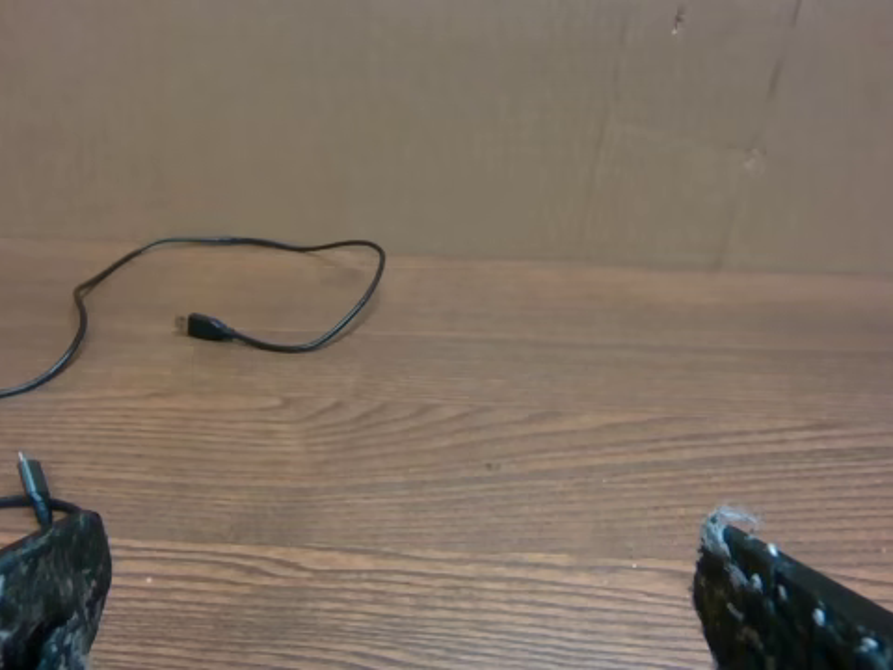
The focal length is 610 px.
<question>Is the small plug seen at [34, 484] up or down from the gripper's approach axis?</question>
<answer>Down</answer>
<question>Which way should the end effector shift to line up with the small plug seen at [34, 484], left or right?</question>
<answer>Left</answer>
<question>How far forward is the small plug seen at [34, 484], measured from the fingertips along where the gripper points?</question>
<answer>176 mm</answer>
